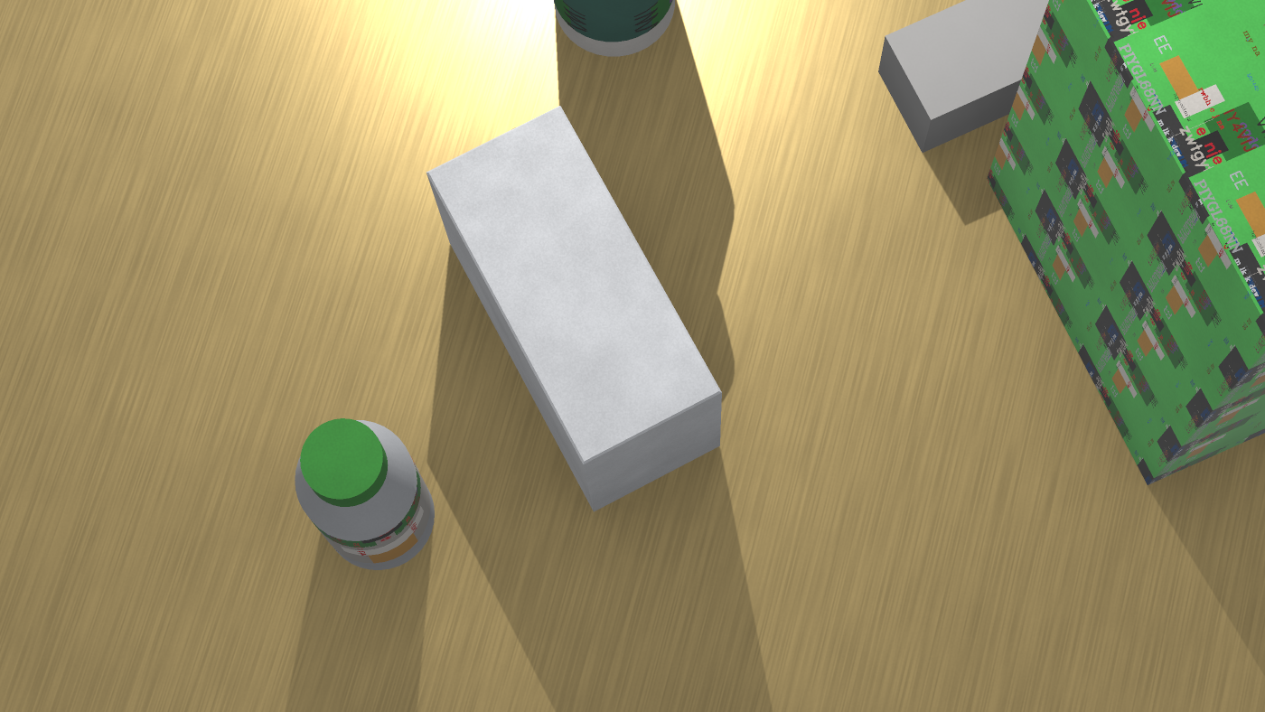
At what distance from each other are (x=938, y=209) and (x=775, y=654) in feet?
0.653

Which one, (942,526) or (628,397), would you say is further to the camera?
(942,526)

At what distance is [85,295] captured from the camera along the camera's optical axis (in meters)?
0.909

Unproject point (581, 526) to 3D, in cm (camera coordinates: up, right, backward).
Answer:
(-6.8, -2.1, -87.5)

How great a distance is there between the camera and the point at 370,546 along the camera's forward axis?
827mm

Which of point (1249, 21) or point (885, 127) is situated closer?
point (1249, 21)

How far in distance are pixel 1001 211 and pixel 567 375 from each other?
21.5cm

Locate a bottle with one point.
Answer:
[364,493]

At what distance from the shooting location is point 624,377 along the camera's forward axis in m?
0.806

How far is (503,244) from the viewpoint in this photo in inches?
32.35

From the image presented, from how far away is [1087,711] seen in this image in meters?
0.848

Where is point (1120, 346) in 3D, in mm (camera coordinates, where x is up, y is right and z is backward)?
(4, 186, -830)

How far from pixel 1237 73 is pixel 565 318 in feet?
0.847

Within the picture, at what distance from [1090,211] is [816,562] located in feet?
0.587

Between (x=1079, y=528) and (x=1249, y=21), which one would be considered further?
(x=1079, y=528)

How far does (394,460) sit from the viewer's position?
0.804m

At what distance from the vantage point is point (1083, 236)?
81.8 cm

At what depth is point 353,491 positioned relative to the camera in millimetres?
781
